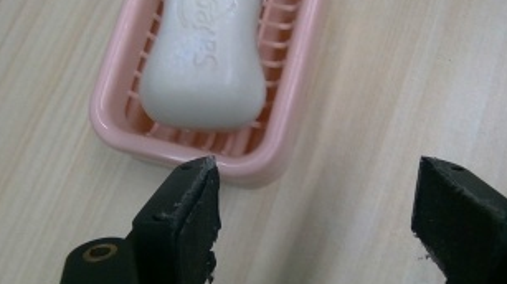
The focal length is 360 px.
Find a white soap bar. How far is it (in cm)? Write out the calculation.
Location: (202, 83)
Endpoints: (156, 40), (257, 47)
Span in pixels = √((257 - 156)² + (47 - 40)²) = 101 px
Real span ≈ 3.8 cm
Depth = focal length · real span / span in pixels = 360 · 3.8 / 101 = 13.5 cm
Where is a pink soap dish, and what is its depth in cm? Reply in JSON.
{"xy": [253, 142], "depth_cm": 15.6}
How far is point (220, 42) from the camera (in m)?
0.14
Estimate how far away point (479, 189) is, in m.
0.08
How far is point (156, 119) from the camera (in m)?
0.14
